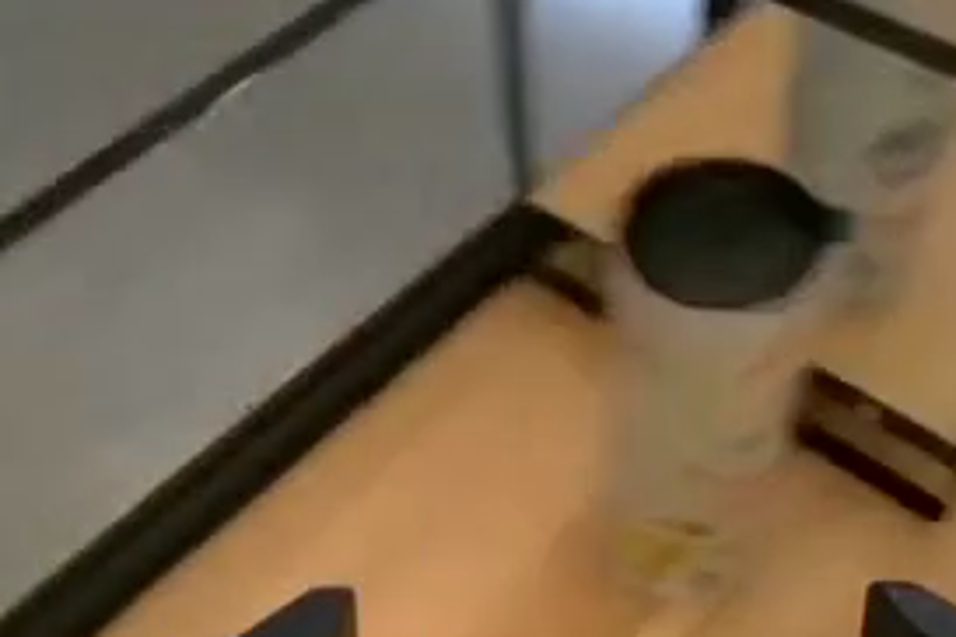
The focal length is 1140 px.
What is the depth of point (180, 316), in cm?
169.1
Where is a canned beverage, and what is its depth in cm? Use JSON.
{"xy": [730, 232], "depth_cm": 28.5}
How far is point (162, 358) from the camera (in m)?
1.639
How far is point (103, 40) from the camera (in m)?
2.130
